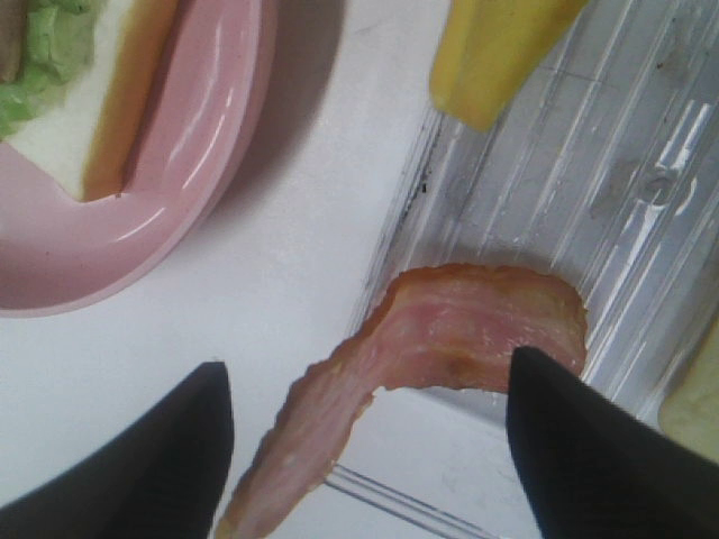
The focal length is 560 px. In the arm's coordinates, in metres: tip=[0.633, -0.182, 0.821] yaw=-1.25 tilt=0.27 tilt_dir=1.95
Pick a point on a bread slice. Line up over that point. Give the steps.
Bread slice: at (81, 140)
Where the gripper would land: (395, 311)
Error right in the image ≈ -0.101 m
Error up in the image ≈ 0.038 m
Image right, in the arm's axes = (cos(yaw), sin(yaw)) = (cos(-1.25), sin(-1.25)) = (0.315, -0.949)
Image up, in the arm's axes = (-sin(yaw), cos(yaw)) = (0.949, 0.315)
Move = error right × image right + error up × image up = -0.101 × (0.315, -0.949) + 0.038 × (0.949, 0.315) = (0.004, 0.108) m
Target = tip + move = (0.633, -0.182) + (0.004, 0.108) = (0.637, -0.074) m
Distance to move = √(0.004² + 0.108²) = 0.108 m
Already lined up (within 0.02 m)? 0.108 ≥ 0.02, so no
